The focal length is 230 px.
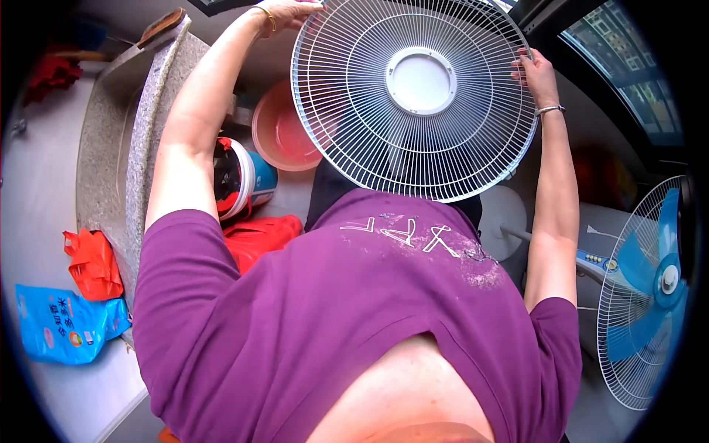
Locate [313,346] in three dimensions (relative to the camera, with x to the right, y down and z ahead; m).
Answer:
(-0.021, 0.078, 0.134)

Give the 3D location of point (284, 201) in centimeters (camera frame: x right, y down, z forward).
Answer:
(-30.1, -12.8, 108.7)

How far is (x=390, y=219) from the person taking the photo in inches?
10.07

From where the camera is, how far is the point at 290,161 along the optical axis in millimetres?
1011

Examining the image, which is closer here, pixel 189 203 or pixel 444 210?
pixel 189 203

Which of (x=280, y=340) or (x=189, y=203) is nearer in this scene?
(x=280, y=340)

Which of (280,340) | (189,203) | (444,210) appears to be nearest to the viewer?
(280,340)

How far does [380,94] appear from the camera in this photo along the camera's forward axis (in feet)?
1.181

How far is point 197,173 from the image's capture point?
190 mm

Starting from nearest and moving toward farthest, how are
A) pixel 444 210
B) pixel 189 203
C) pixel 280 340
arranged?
pixel 280 340
pixel 189 203
pixel 444 210

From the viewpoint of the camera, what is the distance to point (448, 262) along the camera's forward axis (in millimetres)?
204

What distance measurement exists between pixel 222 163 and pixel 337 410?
77.1cm

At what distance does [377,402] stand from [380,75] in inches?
17.70

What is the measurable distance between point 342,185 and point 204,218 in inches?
12.23

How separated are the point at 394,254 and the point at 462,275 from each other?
7.1 centimetres

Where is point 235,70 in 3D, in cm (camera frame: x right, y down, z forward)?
(-14.3, -20.2, 21.7)

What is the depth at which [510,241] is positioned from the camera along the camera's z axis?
877 millimetres

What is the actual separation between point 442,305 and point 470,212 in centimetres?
35.6

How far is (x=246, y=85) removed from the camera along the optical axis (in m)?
0.935

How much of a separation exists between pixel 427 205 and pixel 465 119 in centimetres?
19.9

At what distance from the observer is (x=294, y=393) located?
0.352 feet

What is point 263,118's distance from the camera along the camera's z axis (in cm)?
87.9
